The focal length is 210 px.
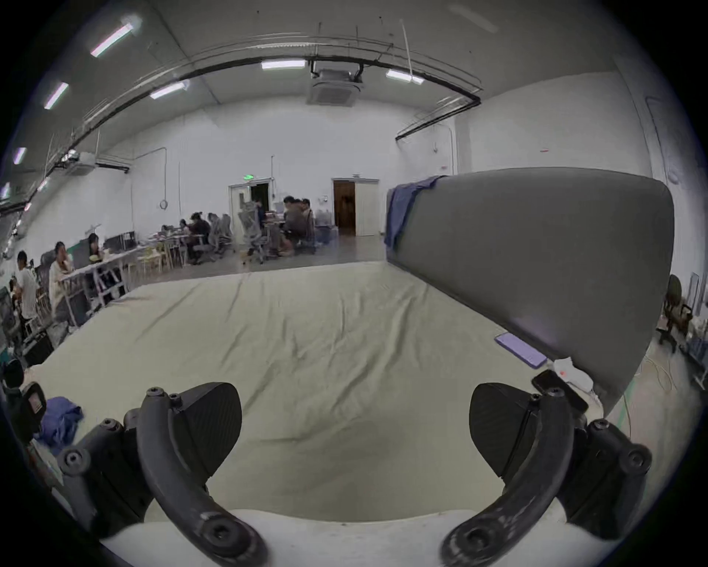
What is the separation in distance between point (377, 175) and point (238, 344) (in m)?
7.602

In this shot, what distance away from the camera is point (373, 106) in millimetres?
5901

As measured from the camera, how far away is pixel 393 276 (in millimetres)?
1118

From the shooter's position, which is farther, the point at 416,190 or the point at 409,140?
the point at 409,140

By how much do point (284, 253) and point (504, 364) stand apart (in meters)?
4.286

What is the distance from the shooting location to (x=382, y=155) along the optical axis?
6.653 m

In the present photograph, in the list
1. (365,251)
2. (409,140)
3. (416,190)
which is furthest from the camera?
(409,140)

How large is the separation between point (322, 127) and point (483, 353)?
25.572 feet

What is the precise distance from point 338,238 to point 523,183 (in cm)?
671.2

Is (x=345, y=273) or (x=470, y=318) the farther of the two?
(x=345, y=273)

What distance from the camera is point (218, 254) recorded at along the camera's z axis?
4.379m

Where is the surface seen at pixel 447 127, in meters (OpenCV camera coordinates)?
(3.506, -5.827, 5.921)

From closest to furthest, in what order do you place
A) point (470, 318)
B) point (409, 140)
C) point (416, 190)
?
point (470, 318) < point (416, 190) < point (409, 140)

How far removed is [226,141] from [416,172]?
701.0cm

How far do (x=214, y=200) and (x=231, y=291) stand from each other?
268.66 inches

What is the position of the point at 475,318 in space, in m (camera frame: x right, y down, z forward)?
(0.418, 0.118, 0.640)

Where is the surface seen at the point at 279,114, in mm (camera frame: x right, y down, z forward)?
(-2512, -5706, 5261)

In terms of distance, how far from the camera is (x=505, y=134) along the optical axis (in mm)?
4205

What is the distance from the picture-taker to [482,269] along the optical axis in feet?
2.069

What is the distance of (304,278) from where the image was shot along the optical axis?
110.9cm

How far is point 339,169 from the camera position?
6467 millimetres

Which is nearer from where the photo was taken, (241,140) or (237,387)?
(237,387)

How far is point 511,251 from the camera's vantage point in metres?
0.507
